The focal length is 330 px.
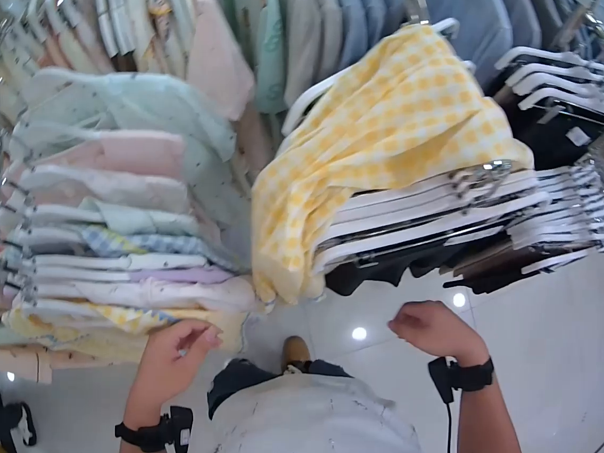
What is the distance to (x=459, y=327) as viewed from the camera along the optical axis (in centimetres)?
39.1

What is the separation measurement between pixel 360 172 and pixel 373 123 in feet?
0.182

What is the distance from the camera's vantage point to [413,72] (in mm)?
270

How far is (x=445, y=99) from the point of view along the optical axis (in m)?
0.274

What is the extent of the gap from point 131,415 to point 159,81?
1.472 feet

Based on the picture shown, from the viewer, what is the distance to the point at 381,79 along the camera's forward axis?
0.962ft

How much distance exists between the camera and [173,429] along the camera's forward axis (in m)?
0.342

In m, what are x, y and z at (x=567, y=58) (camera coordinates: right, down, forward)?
(0.515, -0.302, 0.405)

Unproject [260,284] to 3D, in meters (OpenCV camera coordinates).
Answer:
(-0.064, 0.090, 0.504)

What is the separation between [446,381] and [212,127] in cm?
52.8

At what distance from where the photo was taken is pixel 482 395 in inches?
13.58

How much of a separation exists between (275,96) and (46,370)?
0.766 metres

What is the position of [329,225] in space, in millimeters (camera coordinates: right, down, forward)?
(29, -1, 344)

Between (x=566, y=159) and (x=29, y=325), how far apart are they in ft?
3.137

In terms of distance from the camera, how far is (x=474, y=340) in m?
0.374

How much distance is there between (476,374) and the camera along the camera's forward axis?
35.3 centimetres

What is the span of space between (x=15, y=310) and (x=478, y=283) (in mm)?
980

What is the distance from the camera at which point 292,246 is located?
324mm
